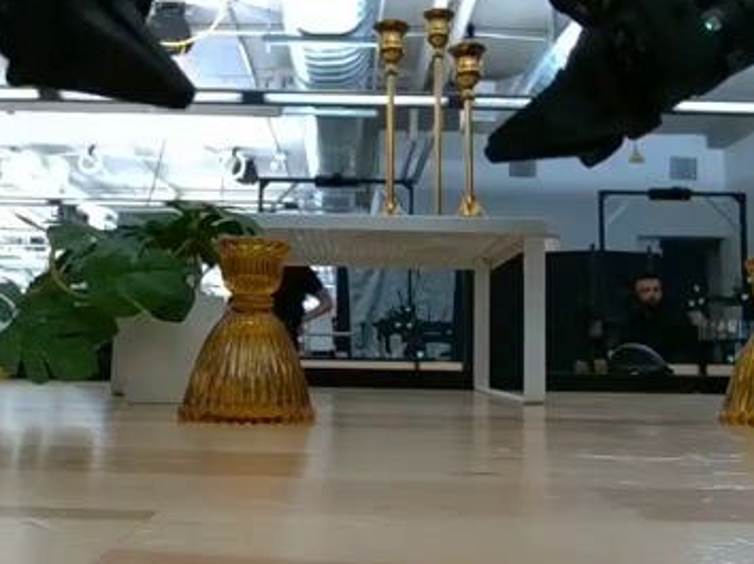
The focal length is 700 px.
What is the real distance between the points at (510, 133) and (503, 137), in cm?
0.4
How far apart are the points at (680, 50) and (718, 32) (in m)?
0.087
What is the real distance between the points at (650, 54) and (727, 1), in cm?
7.5
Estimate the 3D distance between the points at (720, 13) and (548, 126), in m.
0.112
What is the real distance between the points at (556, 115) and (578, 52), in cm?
3.6
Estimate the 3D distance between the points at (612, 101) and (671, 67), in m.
0.056
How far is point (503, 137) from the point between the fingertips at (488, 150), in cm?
1.8
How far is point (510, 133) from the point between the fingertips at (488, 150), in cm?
2.1
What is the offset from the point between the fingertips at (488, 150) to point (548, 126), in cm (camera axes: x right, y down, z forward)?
2.9, -0.9, -2.6
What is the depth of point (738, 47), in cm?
39.1
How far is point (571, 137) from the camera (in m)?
0.397
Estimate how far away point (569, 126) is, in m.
0.396
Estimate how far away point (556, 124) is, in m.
0.399
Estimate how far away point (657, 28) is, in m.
0.328
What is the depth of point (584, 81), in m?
0.399
